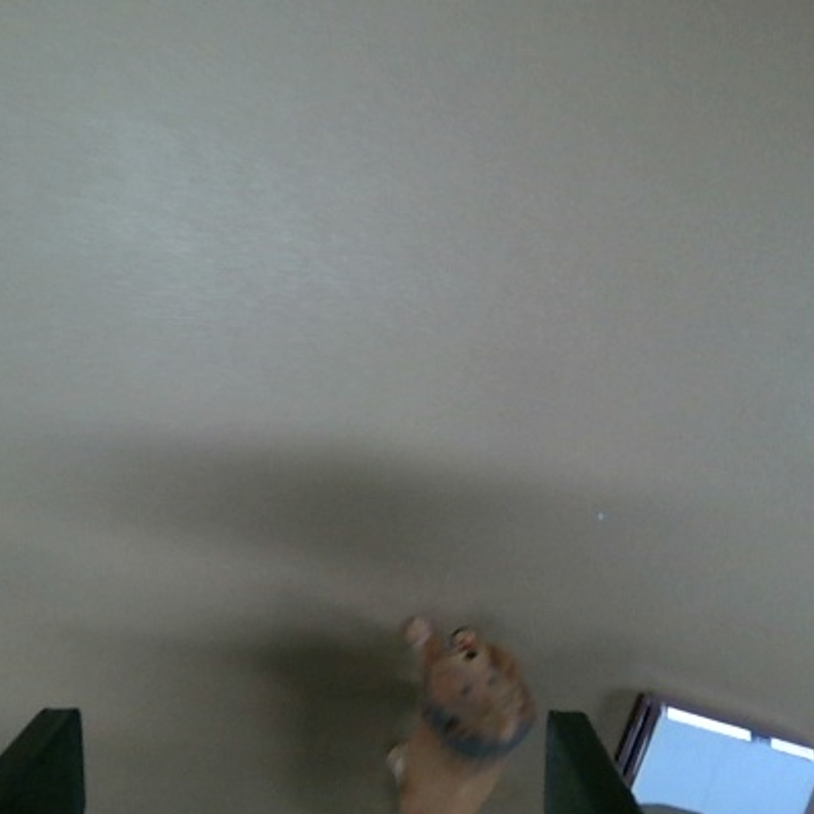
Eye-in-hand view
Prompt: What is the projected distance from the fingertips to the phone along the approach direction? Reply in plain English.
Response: 4.9 inches in the pointing direction.

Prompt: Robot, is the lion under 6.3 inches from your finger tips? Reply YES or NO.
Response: YES

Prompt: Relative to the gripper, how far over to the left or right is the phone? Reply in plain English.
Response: About 5.8 inches right, I think.

